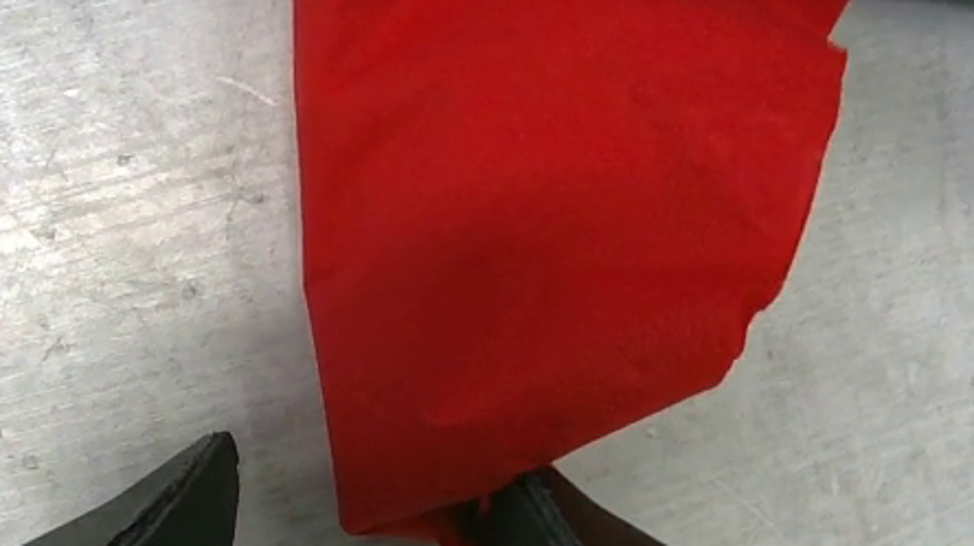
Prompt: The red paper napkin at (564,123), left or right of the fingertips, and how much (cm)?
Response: right 3.2 centimetres

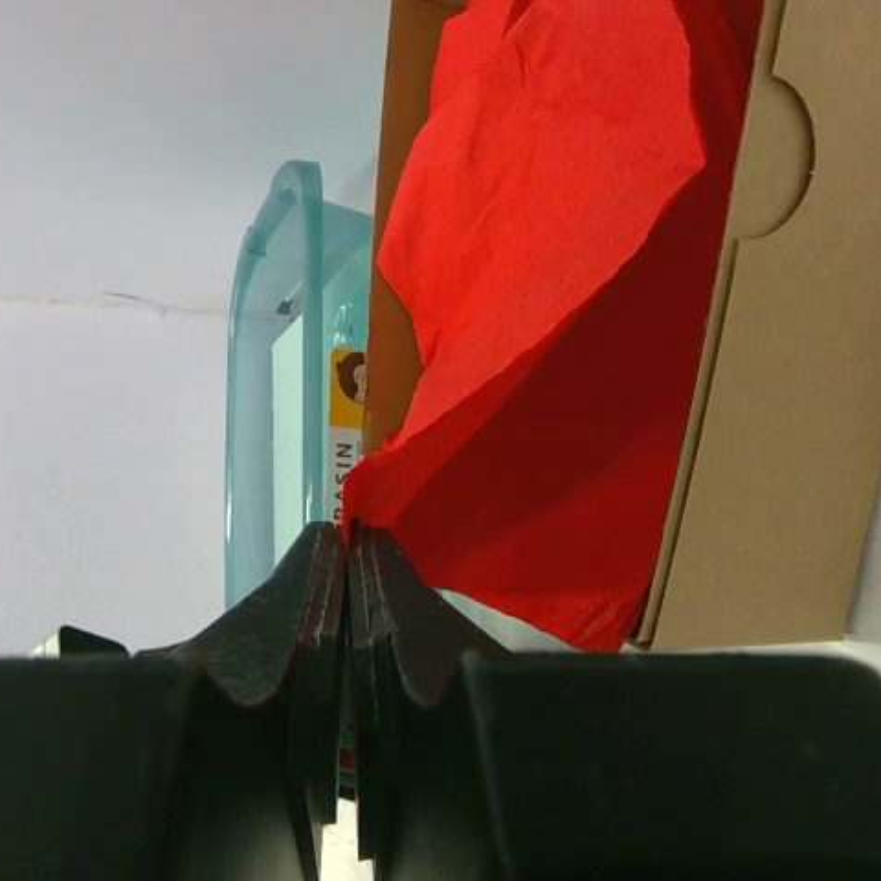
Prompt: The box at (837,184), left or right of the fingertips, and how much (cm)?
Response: right 10.1 centimetres

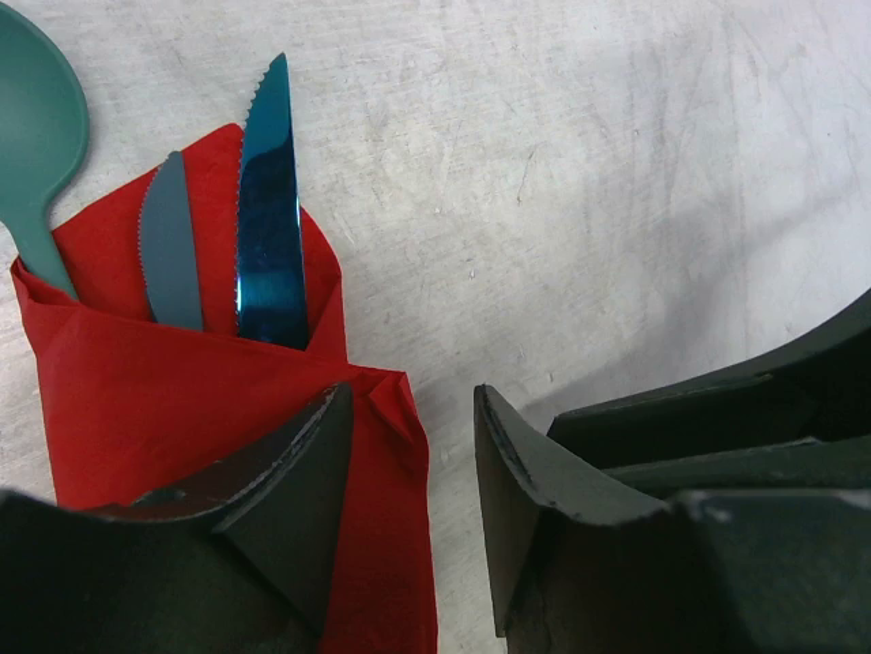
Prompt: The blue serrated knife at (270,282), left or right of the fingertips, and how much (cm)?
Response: left 4.2 centimetres

